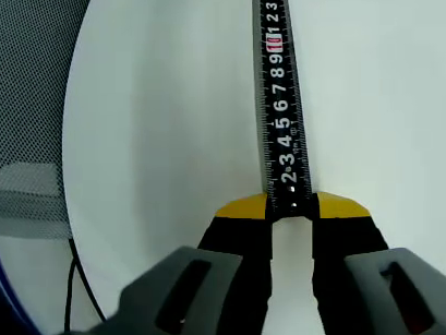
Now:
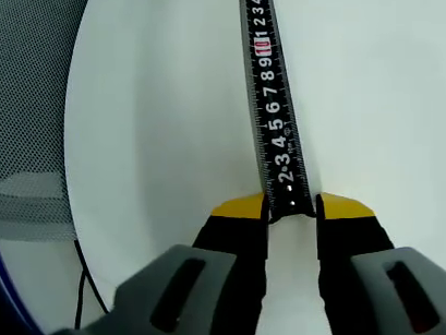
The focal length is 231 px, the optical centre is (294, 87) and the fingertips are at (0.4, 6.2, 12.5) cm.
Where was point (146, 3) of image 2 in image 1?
out of view
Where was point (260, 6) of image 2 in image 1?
[273, 1]
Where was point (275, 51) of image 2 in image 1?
[286, 48]
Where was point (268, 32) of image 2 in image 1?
[281, 28]
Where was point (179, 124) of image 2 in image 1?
[182, 125]
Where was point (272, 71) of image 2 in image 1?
[282, 68]
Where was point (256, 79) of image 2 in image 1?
[266, 75]
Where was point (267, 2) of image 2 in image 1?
out of view
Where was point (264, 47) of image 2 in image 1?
[276, 43]
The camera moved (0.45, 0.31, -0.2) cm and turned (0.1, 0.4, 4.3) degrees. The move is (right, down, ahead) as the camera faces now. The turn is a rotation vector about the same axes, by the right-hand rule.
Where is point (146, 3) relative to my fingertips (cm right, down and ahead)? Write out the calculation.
Same point in image 1: out of view, so can't triangulate
Depth ≈ 16.9 cm
Right of the camera ≈ -13.5 cm
Down from the camera ≈ -7.6 cm
From the fingertips = (right, down, depth) - fingertips = (-13.5, -7.6, 16.9) - (0.4, 6.2, 12.5) = (-13.9, -13.8, 4.4) cm
Between the fingers? no
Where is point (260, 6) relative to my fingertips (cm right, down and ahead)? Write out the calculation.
Same point in image 1: (273, 1)
Lens distortion: small
With the camera's turn undone = (273, 1) rotated by (-0.1, -0.4, -4.3) degrees = (265, 3)
Shift in x = 265 - 260 = 5 px, too small to triangulate
Depth ≈ 15.2 cm
Right of the camera ≈ -2.4 cm
Down from the camera ≈ -5.6 cm
From the fingertips = (right, down, depth) - fingertips = (-2.4, -5.6, 15.2) - (0.4, 6.2, 12.5) = (-2.8, -11.8, 2.7) cm
Between the fingers? no
